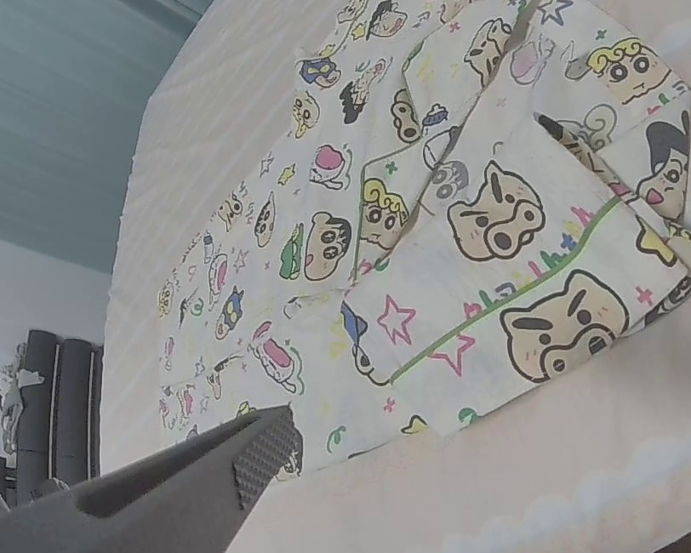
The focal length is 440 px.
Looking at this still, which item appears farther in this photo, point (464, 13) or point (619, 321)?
point (464, 13)

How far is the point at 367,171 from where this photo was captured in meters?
0.288

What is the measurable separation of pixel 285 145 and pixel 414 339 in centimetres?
29.3

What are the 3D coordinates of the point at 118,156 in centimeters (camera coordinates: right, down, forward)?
(-104.5, -49.1, 193.9)

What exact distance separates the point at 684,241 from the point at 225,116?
651 millimetres

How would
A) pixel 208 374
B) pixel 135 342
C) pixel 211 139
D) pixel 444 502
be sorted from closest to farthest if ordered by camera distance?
pixel 444 502, pixel 208 374, pixel 211 139, pixel 135 342

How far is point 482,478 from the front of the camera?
0.202 m

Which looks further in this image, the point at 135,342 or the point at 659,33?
the point at 135,342

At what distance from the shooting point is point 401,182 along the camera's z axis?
28.1cm

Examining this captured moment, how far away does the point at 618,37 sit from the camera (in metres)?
0.174

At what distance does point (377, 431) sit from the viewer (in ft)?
0.812

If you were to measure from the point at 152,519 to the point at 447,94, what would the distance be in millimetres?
275

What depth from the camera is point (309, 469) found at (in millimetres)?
295

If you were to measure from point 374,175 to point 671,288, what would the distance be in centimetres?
19.9

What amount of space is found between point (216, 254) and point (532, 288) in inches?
16.34

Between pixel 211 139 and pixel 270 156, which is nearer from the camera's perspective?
pixel 270 156

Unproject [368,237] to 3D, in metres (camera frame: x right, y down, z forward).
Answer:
(0.015, -0.024, 0.285)

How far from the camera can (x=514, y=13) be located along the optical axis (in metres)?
0.221

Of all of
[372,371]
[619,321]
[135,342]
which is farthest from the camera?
[135,342]

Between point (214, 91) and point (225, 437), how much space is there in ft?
2.602

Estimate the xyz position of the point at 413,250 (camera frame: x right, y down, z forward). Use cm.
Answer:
(3.3, -1.2, 21.6)

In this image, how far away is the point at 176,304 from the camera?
60.0 centimetres

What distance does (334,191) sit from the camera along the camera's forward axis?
0.346 m
